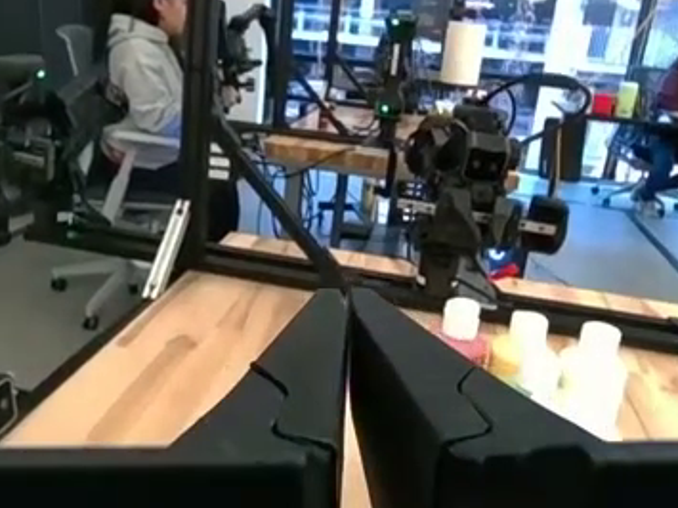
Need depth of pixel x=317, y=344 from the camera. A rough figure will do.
~8 centimetres
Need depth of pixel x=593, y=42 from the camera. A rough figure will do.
~466 centimetres
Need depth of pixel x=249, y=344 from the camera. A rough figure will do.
~74 centimetres
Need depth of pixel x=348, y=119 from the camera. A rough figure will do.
~219 centimetres
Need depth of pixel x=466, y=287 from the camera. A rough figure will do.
~87 centimetres
